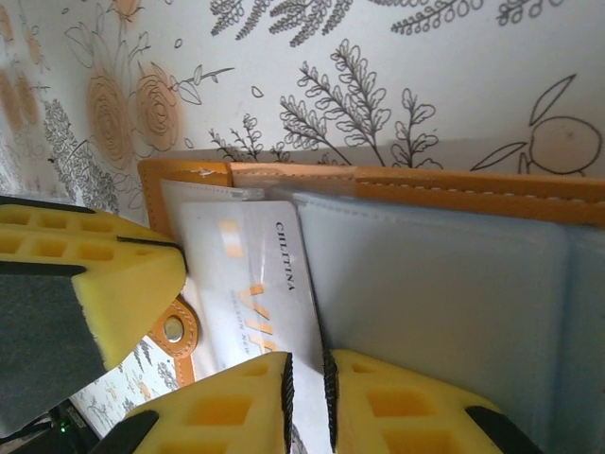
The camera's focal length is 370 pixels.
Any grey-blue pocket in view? yes
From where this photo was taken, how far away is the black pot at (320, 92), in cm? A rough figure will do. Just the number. black pot not found
